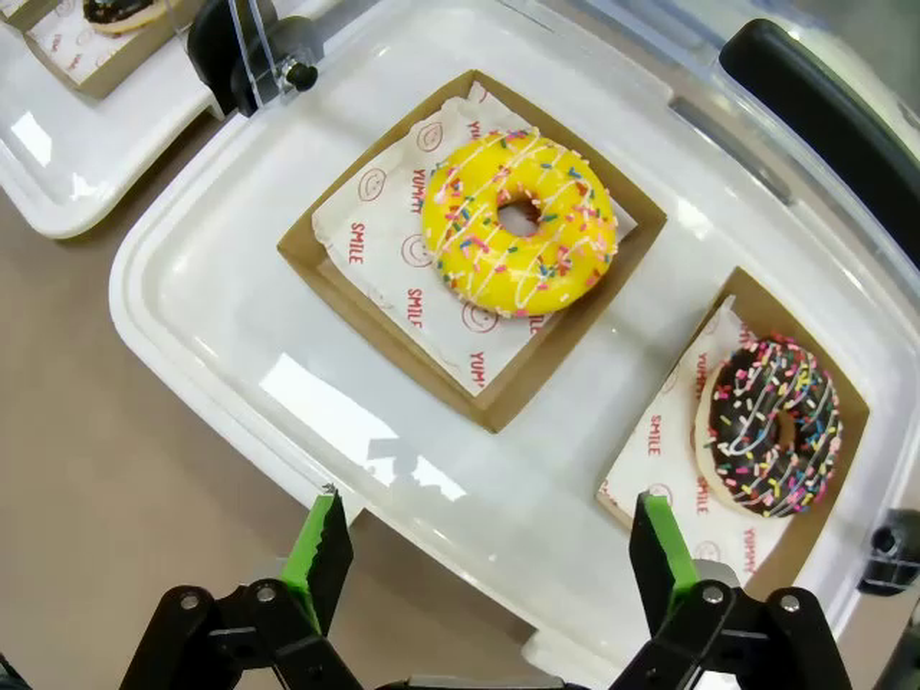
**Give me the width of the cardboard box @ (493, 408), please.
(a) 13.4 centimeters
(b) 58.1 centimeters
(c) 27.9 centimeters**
(a) 13.4 centimeters

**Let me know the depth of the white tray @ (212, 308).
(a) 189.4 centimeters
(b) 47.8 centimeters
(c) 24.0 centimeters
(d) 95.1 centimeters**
(c) 24.0 centimeters

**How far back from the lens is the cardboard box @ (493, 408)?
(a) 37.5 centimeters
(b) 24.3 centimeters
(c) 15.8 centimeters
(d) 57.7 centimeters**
(b) 24.3 centimeters

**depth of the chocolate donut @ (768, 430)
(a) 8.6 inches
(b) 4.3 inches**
(a) 8.6 inches

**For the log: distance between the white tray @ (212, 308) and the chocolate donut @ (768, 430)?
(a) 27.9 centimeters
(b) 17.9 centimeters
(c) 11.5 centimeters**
(a) 27.9 centimeters

